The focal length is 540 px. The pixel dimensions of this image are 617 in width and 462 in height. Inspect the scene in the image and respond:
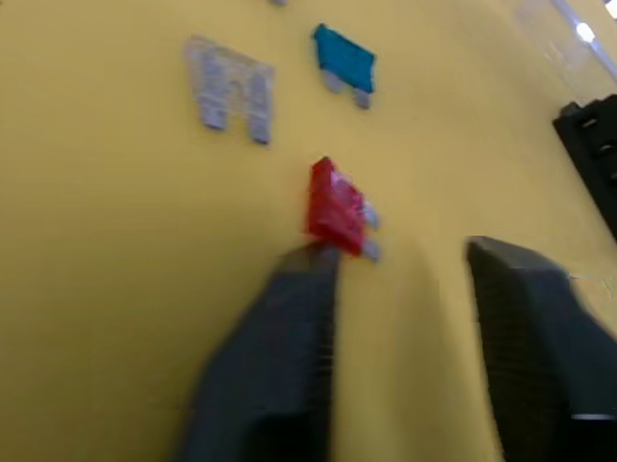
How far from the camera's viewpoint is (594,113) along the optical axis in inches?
9.36

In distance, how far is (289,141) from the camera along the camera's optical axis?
11.8cm

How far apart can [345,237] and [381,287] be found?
1.3 centimetres

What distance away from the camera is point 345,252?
10.7cm

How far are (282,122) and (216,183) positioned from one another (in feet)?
0.095

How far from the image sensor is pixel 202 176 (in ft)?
0.319

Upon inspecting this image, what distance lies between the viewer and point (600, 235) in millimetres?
214

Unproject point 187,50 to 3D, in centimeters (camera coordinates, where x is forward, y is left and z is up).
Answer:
(11.1, 2.5, 3.7)

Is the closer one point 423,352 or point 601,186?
point 423,352

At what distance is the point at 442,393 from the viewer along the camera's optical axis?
99 mm

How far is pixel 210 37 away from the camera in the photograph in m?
0.121

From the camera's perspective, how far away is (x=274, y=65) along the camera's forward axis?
0.429 feet

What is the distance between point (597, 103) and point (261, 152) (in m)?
0.198

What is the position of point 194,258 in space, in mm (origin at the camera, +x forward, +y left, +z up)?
(89, 18, -4)

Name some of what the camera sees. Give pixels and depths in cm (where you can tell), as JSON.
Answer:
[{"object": "clear cover", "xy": [556, 14]}, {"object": "teal fuse", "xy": [345, 60], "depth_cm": 14.1}, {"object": "grey fuse", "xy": [229, 87], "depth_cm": 11.7}, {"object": "red fuse", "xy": [336, 207], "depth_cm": 10.5}]

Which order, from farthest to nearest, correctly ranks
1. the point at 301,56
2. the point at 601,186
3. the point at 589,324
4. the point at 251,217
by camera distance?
the point at 601,186 > the point at 301,56 > the point at 251,217 > the point at 589,324

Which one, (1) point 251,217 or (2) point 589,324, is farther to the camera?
(1) point 251,217

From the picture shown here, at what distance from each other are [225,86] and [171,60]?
0.47 inches
